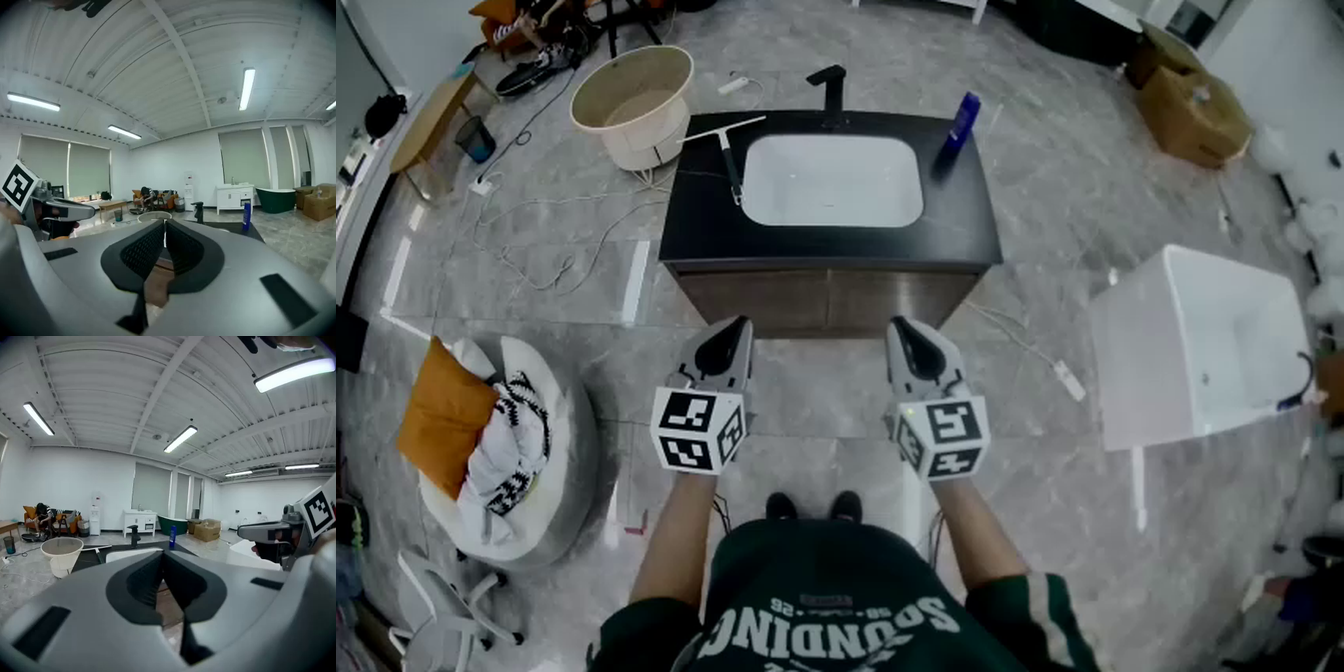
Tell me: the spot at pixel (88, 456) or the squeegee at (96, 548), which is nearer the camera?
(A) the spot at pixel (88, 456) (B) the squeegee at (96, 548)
(B) the squeegee at (96, 548)
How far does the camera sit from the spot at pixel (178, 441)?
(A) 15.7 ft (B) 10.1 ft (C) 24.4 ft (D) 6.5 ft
(D) 6.5 ft
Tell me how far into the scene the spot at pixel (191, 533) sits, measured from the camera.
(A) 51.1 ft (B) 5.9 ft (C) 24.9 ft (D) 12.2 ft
(D) 12.2 ft
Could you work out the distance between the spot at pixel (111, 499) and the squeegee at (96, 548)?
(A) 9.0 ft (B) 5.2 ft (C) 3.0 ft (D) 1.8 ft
(A) 9.0 ft
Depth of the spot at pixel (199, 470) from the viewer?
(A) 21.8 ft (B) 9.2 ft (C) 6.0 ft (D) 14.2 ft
(D) 14.2 ft
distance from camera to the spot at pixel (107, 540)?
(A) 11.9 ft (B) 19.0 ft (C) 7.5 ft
(C) 7.5 ft
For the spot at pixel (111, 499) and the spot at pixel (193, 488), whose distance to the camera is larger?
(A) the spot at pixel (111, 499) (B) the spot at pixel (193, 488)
(B) the spot at pixel (193, 488)
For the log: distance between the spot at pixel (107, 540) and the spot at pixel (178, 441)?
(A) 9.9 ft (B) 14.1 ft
(A) 9.9 ft
